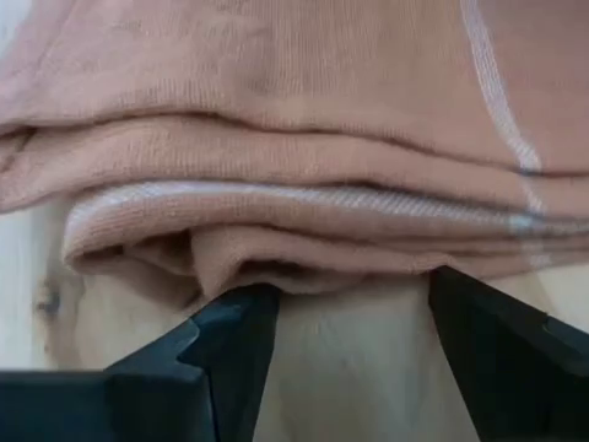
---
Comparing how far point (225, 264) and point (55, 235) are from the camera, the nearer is point (225, 264).
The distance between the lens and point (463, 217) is 95 millimetres.
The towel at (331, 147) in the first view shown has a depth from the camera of 92 millimetres.
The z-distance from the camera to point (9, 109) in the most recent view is 99 millimetres.
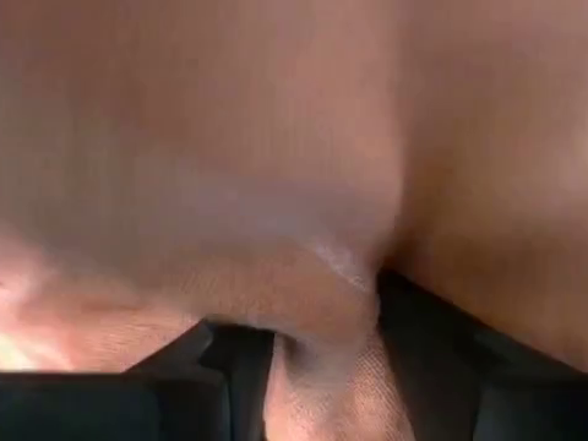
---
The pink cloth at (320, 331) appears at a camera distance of 102 millimetres.
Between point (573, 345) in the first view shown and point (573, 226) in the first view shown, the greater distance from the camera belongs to point (573, 226) in the first view shown.
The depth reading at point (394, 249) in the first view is 100 millimetres.
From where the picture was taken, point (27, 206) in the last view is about 107 millimetres away.
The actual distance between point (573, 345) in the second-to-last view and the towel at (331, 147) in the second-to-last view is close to 61 millimetres.
